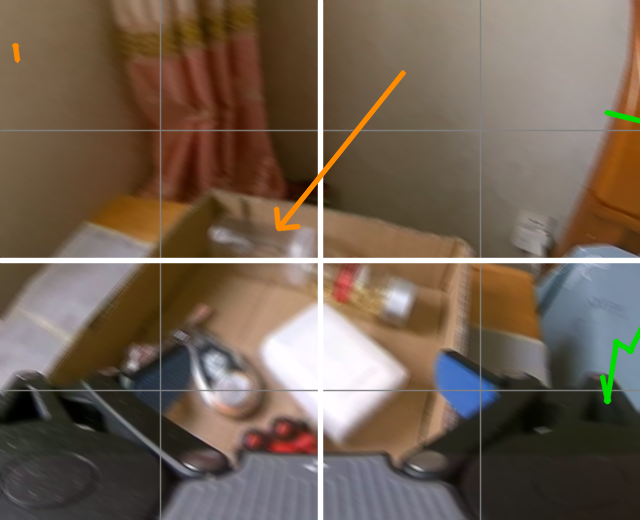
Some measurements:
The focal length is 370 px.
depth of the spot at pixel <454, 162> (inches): 33
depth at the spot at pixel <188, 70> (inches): 22
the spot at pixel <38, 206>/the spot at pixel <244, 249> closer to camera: spot at pixel <244, 249>
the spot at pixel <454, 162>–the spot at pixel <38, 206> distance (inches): 34
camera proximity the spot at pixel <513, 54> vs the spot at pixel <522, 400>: spot at pixel <522, 400>
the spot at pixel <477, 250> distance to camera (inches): 37
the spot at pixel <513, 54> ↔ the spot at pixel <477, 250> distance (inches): 20
